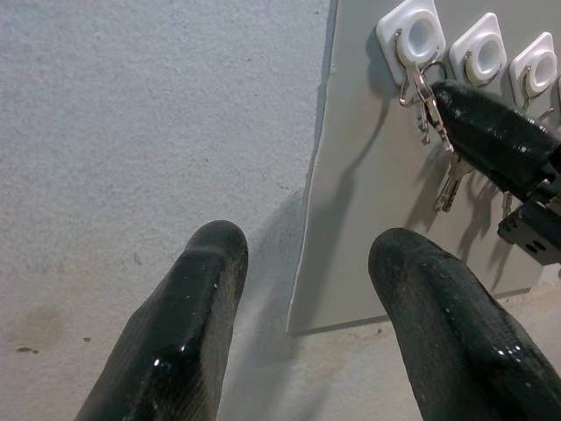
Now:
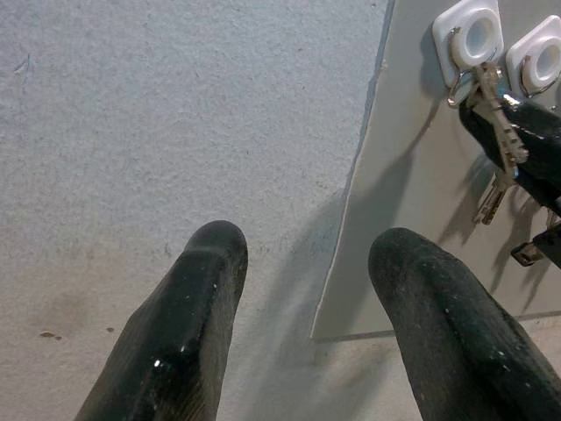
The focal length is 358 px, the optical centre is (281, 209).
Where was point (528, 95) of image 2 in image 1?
[473, 88]
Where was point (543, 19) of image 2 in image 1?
[481, 17]
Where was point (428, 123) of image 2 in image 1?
[380, 120]
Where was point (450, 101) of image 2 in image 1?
[401, 100]
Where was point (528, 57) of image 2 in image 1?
[469, 53]
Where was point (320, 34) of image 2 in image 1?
[267, 44]
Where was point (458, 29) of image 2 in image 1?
[400, 30]
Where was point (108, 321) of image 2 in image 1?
[84, 331]
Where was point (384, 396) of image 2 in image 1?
[364, 382]
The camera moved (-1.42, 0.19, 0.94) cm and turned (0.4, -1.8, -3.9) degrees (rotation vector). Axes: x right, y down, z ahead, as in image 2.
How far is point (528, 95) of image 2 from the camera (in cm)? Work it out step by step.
In image 1: (473, 88)
Lens distortion: small
Corrected for the turn = (473, 88) rotated by (-0.4, 1.8, 3.9) degrees = (495, 103)
Disparity in x = 495 − 528 = -33 px
Pixels from centre = 495 − 281 = 214 px
Depth = (focal length × move right − pixels from centre × move ahead) / disparity = (358 × (-1.42) − 214 × 0.94) / (-33) = (-508.36 − 201.16) / (-33) = -709.52 / (-33) = 21.5 cm
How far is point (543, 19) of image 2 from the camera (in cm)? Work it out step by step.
In image 1: (481, 17)
Lens distortion: small
Corrected for the turn = (481, 17) rotated by (-0.4, 1.8, 3.9) degrees = (508, 31)
Disparity in x = 508 − 543 = -35 px
Pixels from centre = 508 − 281 = 227 px
Depth = (focal length × move right − pixels from centre × move ahead) / disparity = (358 × (-1.42) − 227 × 0.94) / (-35) = (-508.36 − 213.38) / (-35) = -721.74 / (-35) = 20.6 cm
